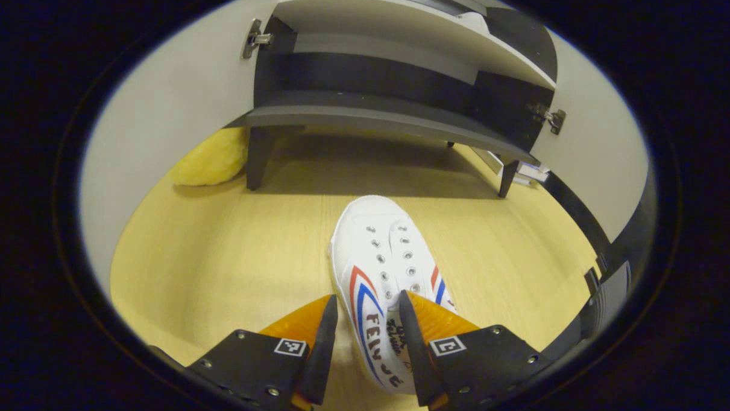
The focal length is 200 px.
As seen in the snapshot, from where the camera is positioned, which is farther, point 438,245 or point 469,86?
point 469,86

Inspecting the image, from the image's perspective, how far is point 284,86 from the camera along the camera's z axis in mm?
338

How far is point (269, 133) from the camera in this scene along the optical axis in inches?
9.18

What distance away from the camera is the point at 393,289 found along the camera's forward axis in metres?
0.159

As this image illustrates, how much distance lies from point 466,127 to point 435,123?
3.48 inches

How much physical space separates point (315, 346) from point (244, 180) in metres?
0.333

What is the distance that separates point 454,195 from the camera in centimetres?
36.2

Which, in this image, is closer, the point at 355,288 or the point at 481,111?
the point at 355,288

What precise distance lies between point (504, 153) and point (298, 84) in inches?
18.03

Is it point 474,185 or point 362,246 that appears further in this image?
point 474,185

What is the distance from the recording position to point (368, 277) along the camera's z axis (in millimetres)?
162

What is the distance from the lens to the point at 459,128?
0.855 feet

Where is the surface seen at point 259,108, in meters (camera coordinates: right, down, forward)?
(-0.140, -0.144, 0.197)

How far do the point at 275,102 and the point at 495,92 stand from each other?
504 mm

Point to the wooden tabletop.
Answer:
(234,249)

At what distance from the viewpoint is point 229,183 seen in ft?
0.962

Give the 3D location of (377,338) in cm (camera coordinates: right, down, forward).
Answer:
(1.0, 12.5, 12.3)

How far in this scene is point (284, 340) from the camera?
2.66 inches
